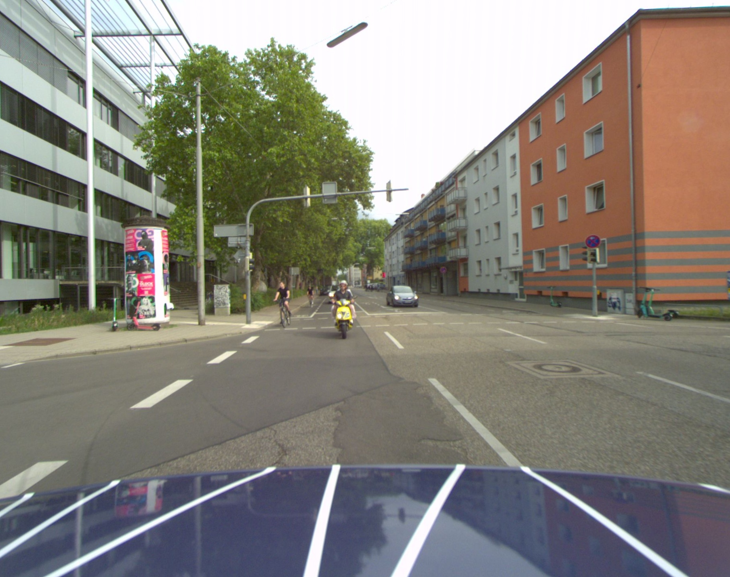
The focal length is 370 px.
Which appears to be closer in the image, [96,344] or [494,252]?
[96,344]

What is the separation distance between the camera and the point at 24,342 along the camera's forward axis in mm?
10586

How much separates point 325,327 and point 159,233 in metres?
7.23

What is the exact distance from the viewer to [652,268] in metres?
15.9

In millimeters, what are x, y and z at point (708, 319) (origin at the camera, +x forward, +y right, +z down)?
(14602, 12536, 1142)

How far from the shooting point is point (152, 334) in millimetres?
12497

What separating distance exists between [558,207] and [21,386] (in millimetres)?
23756

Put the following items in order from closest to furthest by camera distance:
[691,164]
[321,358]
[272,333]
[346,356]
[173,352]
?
[321,358], [346,356], [173,352], [272,333], [691,164]

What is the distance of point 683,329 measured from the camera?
1390cm

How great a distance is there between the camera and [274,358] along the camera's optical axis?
842 cm

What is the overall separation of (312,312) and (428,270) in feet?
98.9

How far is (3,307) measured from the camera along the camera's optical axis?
1819cm

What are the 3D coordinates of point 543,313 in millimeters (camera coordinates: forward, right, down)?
(20570, 9447, 1337)

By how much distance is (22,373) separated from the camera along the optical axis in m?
7.40

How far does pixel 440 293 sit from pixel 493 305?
18.3m

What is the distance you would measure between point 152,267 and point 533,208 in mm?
22006

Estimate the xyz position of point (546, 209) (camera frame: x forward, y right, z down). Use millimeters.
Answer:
(22776, 10698, -4685)

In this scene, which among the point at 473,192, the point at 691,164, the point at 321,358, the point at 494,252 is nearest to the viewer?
the point at 321,358

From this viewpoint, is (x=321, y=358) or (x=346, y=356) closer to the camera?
(x=321, y=358)

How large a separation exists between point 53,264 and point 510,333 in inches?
1264

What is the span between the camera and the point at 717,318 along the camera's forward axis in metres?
14.8

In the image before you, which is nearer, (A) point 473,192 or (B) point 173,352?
(B) point 173,352

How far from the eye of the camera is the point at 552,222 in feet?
72.8
